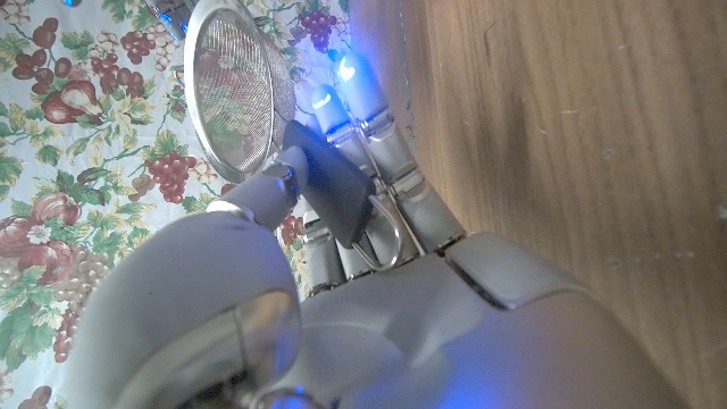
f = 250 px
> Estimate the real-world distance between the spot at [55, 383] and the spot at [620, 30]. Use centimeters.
approx. 73.2cm
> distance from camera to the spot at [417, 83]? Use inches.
approx. 11.1in
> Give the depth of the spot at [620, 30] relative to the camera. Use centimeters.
approx. 10.4cm
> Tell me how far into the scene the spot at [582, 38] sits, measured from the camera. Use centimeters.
approx. 11.8cm
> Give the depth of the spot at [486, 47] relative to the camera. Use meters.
approx. 0.176m
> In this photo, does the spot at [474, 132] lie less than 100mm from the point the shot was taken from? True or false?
false
